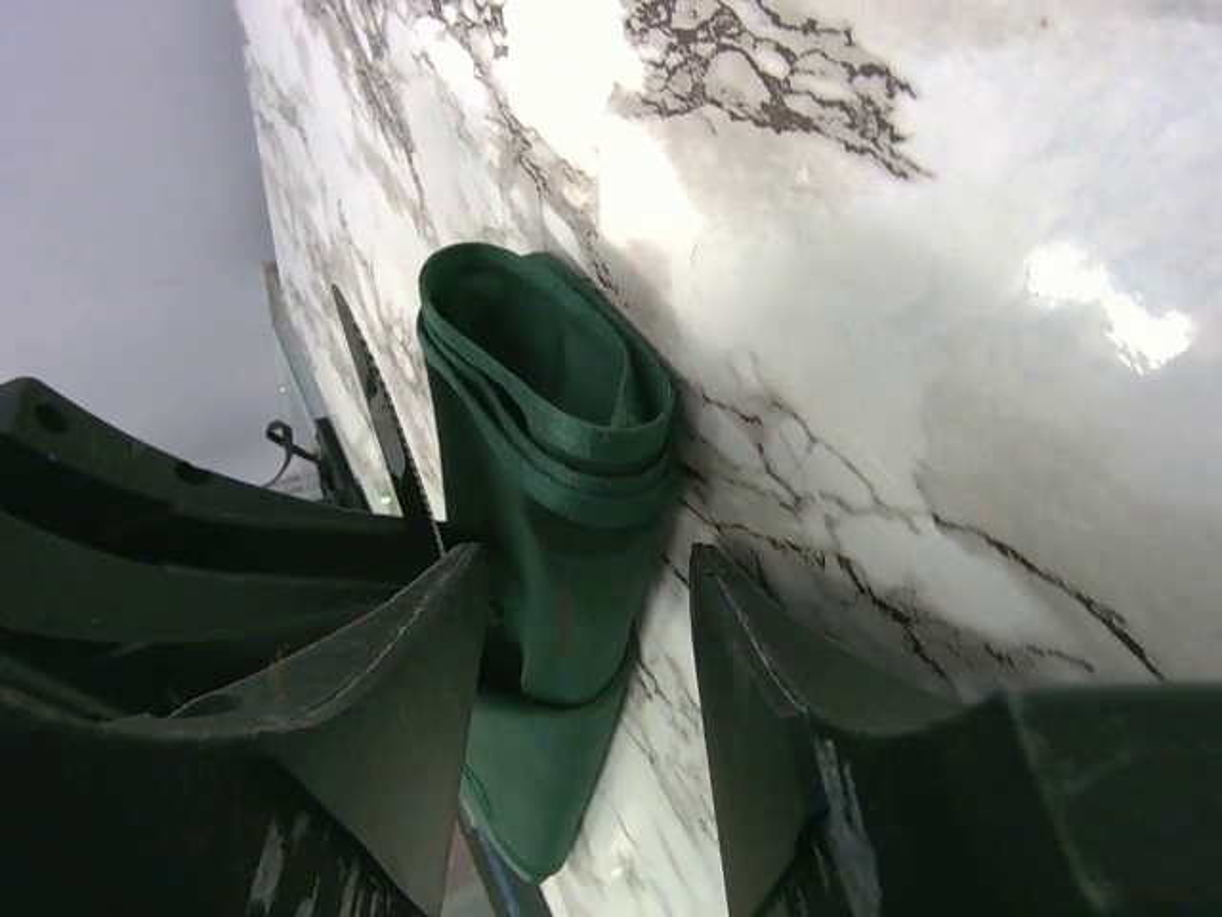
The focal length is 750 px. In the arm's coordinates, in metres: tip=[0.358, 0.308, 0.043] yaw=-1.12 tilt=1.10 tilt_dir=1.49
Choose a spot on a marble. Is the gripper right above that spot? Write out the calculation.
Marble: pixel (909, 237)
Where the gripper would land: (618, 551)
Error right in the picture ≈ 0.048 m
Error up in the picture ≈ 0.065 m
Picture right, in the arm's axes = (cos(yaw), sin(yaw)) = (cos(-1.12), sin(-1.12)) = (0.436, -0.900)
Picture up, in the arm's axes = (-sin(yaw), cos(yaw)) = (0.900, 0.436)
Move = error right × picture right + error up × picture up = 0.048 × (0.436, -0.900) + 0.065 × (0.900, 0.436) = (0.079, -0.015) m
Target = tip + move = (0.358, 0.308) + (0.079, -0.015) = (0.437, 0.293) m
Length of the move = √(0.079² + (-0.015)²) = 0.080 m
Lined up (within 0.02 m)? 0.080 ≥ 0.02, so no
